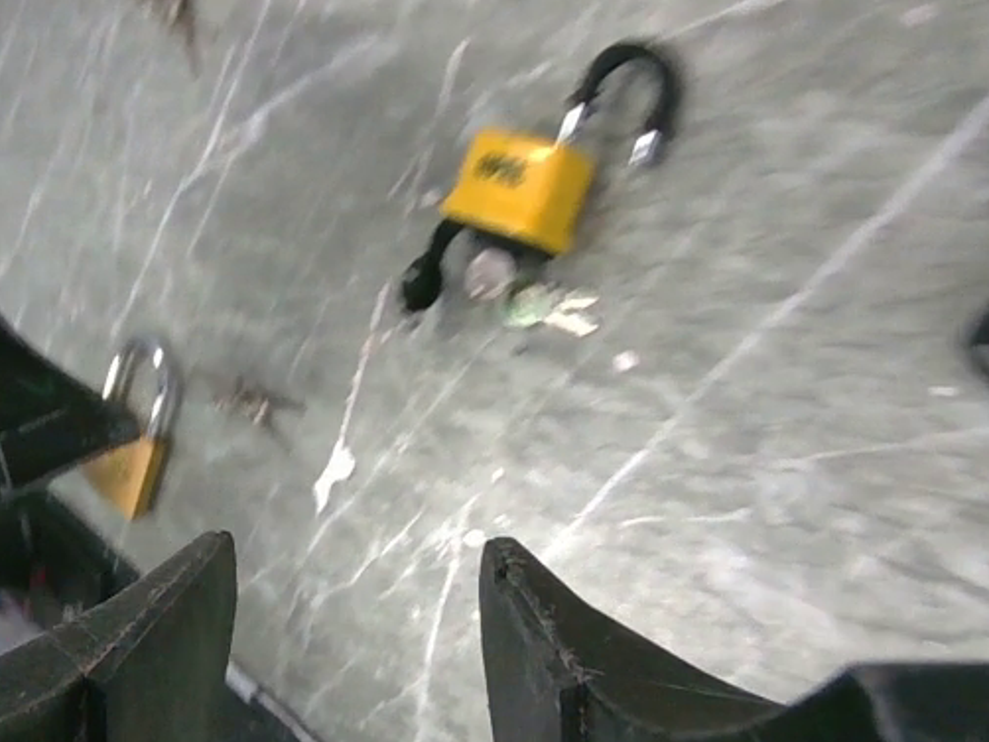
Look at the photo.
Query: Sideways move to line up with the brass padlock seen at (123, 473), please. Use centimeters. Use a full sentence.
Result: The lateral move that lines the hand up with the brass padlock seen at (123, 473) is 15.0 centimeters to the left.
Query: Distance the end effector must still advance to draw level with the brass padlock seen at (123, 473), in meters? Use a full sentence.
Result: The approach depth from the fingertips to the brass padlock seen at (123, 473) is about 0.223 meters.
